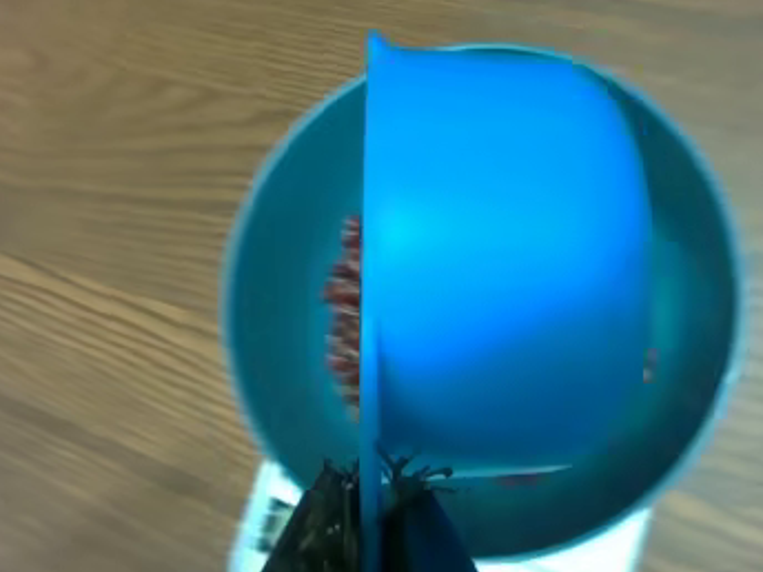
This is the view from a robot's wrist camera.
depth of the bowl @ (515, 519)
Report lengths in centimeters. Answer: 23.7 cm.
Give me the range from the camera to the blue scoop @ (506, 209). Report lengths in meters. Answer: 0.098 m.
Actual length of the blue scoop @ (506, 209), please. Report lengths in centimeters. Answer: 6.5 cm.
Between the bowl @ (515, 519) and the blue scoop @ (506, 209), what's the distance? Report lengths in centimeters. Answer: 17.1 cm.
